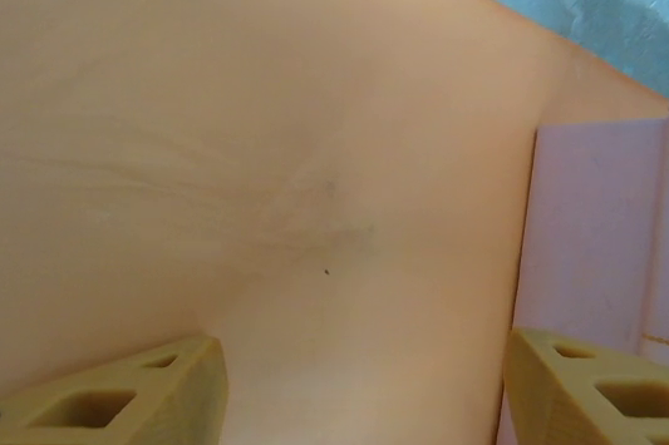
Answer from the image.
remaining gripper advance to the box at (638, 241)	2.4 cm.
pre-approach end effector alignment for the box at (638, 241)	Right by 6.3 cm and up by 1.0 cm.
